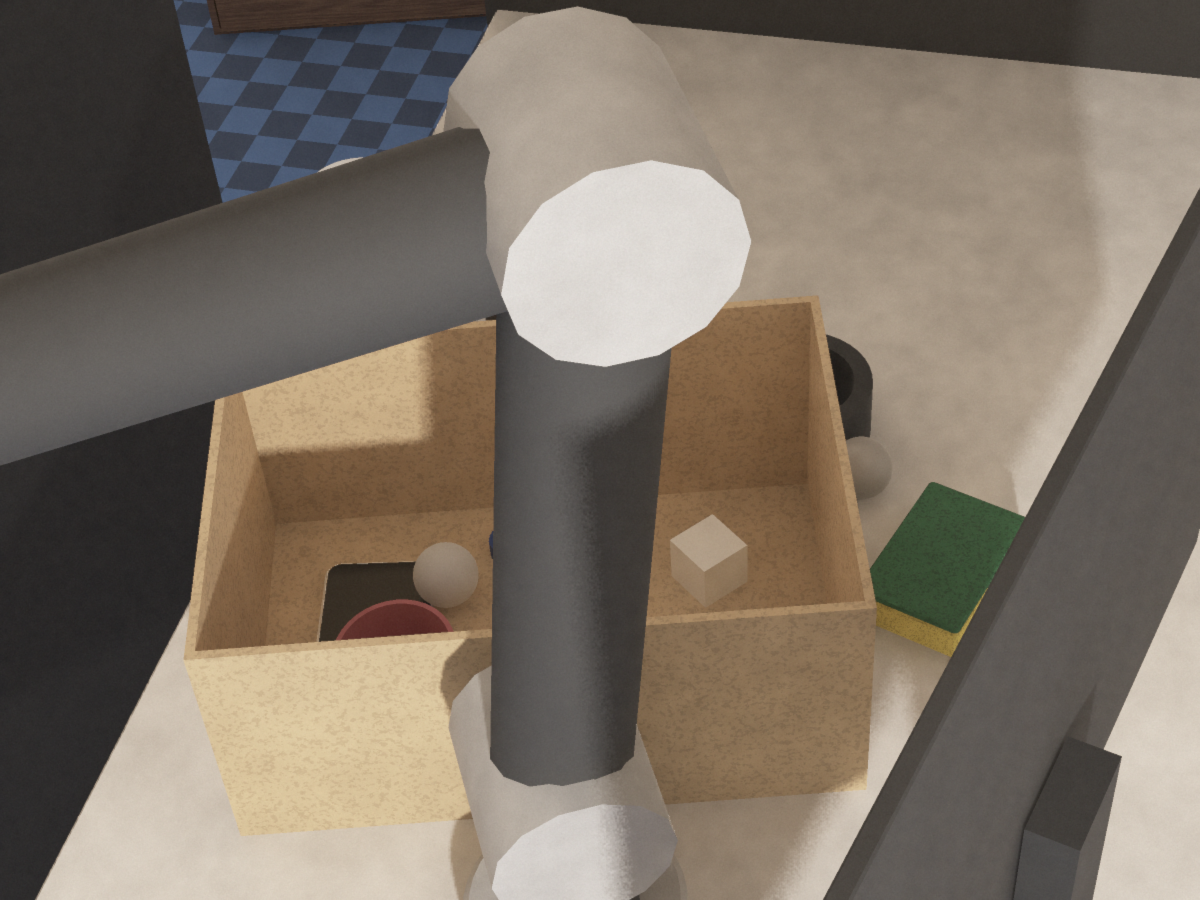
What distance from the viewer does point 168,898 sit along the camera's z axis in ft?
3.971

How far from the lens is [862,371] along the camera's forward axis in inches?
55.98

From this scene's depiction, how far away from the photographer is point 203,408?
217.1cm

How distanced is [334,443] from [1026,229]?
1.915 feet

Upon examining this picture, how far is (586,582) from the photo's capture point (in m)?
0.914

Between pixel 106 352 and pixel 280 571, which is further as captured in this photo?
pixel 280 571

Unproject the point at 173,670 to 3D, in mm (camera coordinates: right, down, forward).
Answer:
(-278, 144, 1333)

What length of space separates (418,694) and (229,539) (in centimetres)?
17.7

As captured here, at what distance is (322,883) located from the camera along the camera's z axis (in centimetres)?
121.1

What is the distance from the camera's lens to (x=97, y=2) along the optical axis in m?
1.824

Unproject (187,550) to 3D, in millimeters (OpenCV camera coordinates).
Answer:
(-441, 107, 2182)

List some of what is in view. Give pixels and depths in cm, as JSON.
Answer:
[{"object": "cube", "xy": [709, 560], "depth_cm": 132.0}, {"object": "sponge", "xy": [940, 566], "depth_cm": 131.5}]

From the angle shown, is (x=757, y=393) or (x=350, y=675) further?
(x=757, y=393)

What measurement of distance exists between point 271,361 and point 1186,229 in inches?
14.43

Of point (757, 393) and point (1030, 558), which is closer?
point (1030, 558)

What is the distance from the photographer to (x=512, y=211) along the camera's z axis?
0.755 meters

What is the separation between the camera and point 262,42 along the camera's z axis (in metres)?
2.978

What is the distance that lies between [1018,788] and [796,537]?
54.7cm
